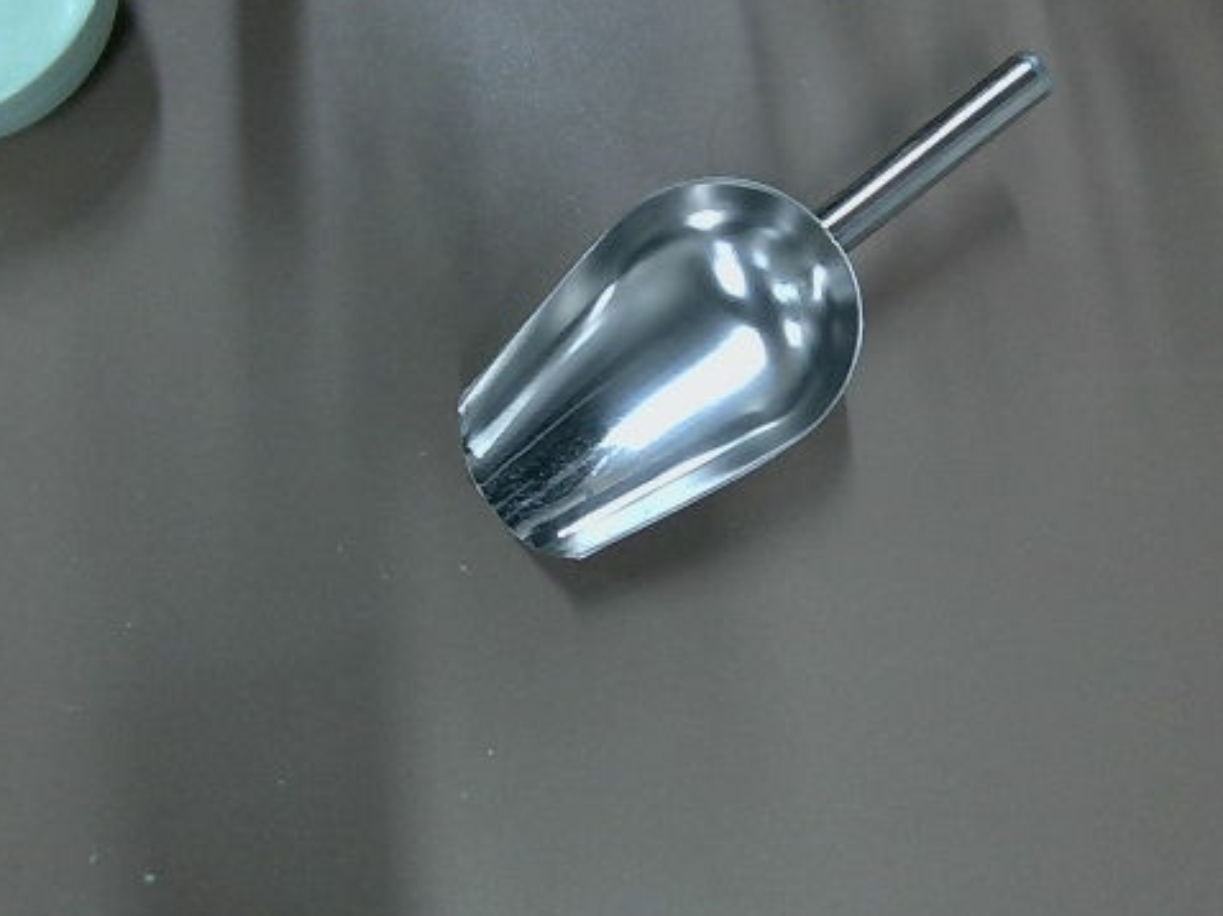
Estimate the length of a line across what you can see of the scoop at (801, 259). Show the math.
Actual size ≈ 24.1 cm
Opposite edges: (489, 500), (1044, 73)
Apparent size = √((1044 − 489)² + (500 − 73)²) = 700 px
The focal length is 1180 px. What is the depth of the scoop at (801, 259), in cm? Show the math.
Depth = focal length × actual size ÷ apparent size = 1180 × 24.1 ÷ 700 = 40.6 cm
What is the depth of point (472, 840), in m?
0.40
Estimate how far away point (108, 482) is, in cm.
41.6
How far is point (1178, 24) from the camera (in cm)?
47.4
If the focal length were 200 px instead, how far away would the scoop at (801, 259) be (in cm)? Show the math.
Depth = focal length × actual size ÷ apparent size = 200 × 24.1 ÷ 700 = 6.9 cm
